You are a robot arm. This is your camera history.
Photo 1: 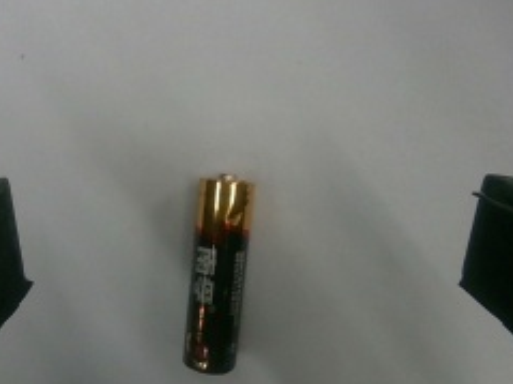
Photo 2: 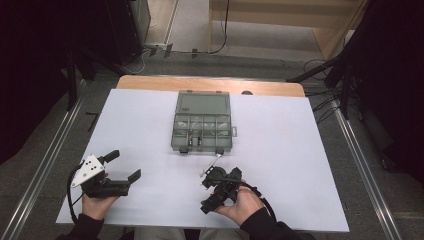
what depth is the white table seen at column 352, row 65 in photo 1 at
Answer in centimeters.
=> 12cm
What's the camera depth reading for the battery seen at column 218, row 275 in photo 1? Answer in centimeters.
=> 12cm
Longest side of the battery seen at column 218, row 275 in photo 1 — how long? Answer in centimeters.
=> 5cm
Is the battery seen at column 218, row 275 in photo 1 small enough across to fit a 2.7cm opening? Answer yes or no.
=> Yes
